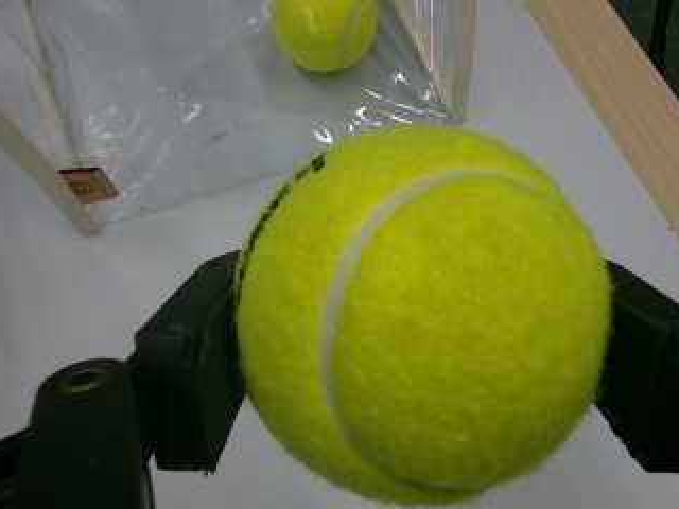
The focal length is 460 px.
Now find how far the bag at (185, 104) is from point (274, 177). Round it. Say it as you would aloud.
eight centimetres

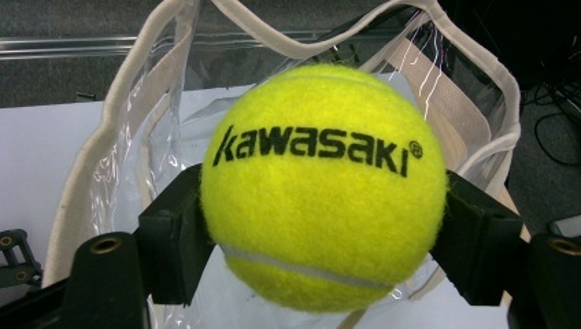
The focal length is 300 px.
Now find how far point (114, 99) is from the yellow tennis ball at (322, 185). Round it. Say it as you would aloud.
nine centimetres

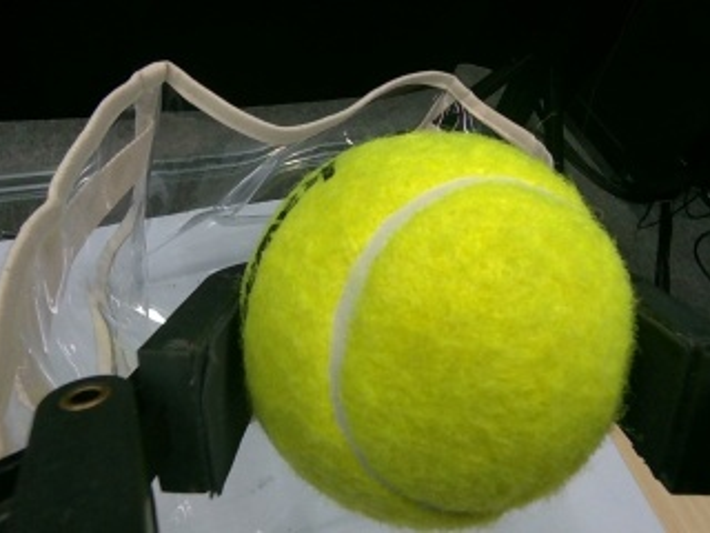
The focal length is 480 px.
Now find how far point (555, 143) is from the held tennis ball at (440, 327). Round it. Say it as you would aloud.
one hundred forty-nine centimetres

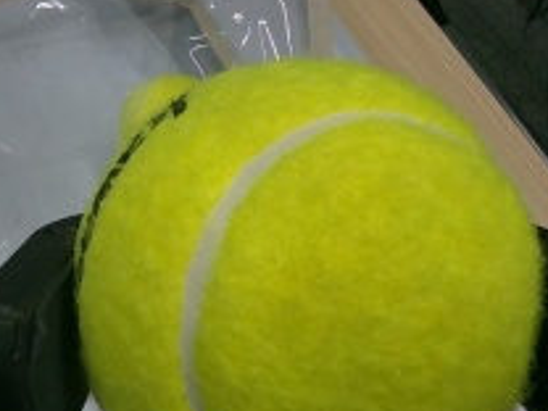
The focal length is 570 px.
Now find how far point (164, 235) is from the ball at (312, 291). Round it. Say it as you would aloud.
two centimetres

